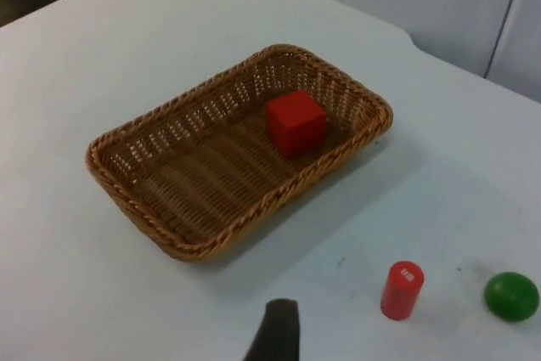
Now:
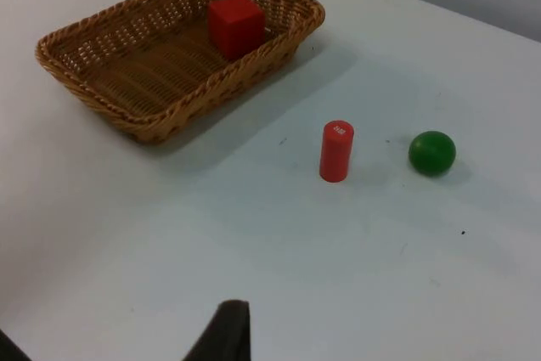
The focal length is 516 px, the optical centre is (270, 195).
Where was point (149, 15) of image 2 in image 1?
[205, 107]
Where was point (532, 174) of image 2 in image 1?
out of view
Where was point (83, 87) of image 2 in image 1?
[133, 205]
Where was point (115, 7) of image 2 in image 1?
[170, 103]
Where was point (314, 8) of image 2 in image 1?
[381, 108]
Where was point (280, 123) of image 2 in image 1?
[338, 238]
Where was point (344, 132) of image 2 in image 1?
[413, 277]
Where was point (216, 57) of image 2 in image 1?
[273, 154]
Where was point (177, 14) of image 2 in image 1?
[234, 103]
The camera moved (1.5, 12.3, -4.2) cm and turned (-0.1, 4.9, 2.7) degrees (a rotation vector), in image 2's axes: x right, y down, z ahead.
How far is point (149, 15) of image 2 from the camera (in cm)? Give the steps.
Match in image 1: (205, 107)
Lens distortion: small
Corrected for the turn = (205, 107) rotated by (0.1, -4.9, -2.7) degrees = (155, 109)
Disparity in y = 109 - 15 = 94 px
Pixels from centre = 109 - 195 = -86 px
Depth = (focal length × move down - pixels from centre × move ahead) / disparity = (516 × 12.3 - (-86) × (-4.2)) / 94 = (6346.8 - 361.2) / 94 = 5985.6 / 94 = 63.7 cm
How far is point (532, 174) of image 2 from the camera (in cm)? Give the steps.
Match in image 1: out of view, so can't triangulate
Depth ≈ 53.5 cm
